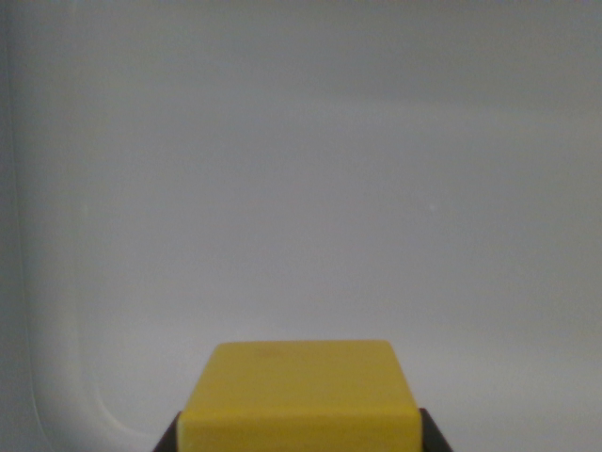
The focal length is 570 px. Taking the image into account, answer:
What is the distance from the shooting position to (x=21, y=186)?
391 mm

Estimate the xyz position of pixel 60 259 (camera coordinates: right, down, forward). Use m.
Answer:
(-0.170, 0.019, 0.403)

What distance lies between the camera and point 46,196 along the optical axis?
1.298ft

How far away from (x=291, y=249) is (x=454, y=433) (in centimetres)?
17.7

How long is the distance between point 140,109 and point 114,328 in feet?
0.51

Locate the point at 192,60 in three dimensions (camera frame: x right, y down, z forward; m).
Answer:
(-0.075, -0.115, 0.387)

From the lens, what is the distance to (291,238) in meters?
0.40

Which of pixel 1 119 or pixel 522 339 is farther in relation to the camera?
pixel 522 339

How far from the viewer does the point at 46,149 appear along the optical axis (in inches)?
15.41

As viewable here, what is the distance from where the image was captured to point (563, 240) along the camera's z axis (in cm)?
39.8

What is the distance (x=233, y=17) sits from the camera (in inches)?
15.06

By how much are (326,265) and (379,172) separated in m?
0.07

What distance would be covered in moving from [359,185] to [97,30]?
8.00 inches

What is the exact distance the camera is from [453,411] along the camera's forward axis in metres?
0.41

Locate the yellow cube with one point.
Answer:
(298, 400)

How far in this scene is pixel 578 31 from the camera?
0.38m

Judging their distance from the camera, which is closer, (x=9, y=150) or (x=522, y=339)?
(x=9, y=150)

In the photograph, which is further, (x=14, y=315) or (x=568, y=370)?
(x=568, y=370)
